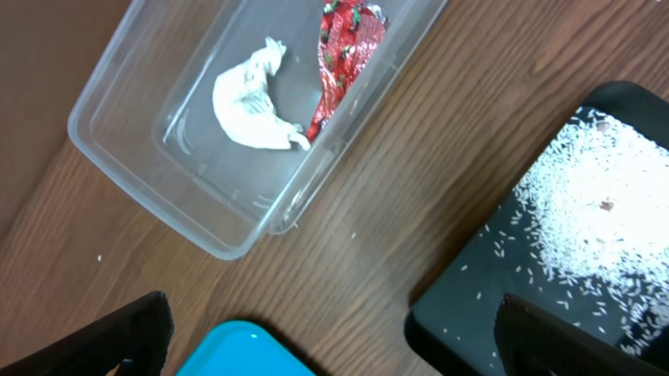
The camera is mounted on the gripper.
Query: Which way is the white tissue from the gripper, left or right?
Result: Left
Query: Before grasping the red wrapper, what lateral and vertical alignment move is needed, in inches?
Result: 0.7 inches right, 3.2 inches up
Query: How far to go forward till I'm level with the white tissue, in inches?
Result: 9.1 inches
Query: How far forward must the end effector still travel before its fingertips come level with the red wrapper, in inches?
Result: 9.9 inches
